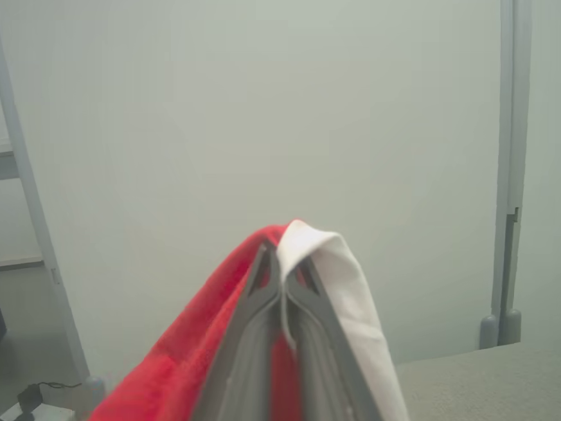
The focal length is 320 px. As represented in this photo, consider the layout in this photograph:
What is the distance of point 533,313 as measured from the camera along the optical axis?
76.9 centimetres

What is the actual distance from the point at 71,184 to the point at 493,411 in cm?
74.8

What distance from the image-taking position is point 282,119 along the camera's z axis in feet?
2.034

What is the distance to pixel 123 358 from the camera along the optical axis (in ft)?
2.269

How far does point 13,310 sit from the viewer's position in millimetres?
1700

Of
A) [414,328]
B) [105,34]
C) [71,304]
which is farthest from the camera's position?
[414,328]

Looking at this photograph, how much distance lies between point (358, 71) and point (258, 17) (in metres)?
0.208

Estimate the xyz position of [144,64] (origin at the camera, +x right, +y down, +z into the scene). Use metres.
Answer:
(-0.244, -0.263, 0.580)

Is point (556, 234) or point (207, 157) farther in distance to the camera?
point (556, 234)

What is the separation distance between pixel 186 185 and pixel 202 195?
1.40 inches

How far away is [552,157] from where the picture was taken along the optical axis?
68.7 centimetres

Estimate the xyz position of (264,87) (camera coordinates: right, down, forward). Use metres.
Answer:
(-0.030, -0.232, 0.605)

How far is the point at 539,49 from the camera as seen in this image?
0.632 metres

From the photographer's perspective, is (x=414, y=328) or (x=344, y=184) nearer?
(x=344, y=184)

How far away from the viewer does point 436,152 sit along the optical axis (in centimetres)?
66.1

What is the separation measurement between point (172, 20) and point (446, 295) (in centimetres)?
81.2

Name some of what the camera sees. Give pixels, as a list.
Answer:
- red-white garment [178,364]

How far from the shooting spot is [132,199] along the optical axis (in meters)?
0.625
